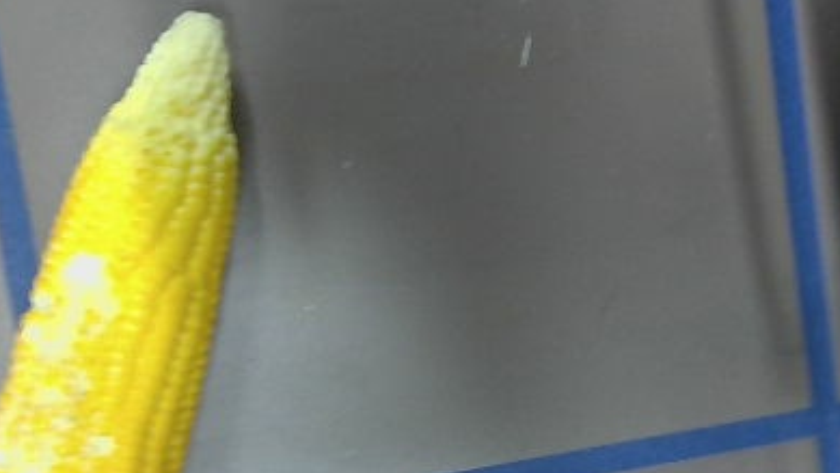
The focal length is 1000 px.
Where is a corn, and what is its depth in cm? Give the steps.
Location: (111, 398)
Endpoints: (19, 329), (204, 374)
Apparent size = √((204 - 19)² + (374 - 329)²) = 190 px
Real size ≈ 4.8 cm
Depth = focal length × real size / apparent size = 1000 × 4.8 / 190 = 25.3 cm
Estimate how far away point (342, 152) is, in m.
0.30
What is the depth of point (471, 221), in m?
0.31
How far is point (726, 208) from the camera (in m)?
0.32
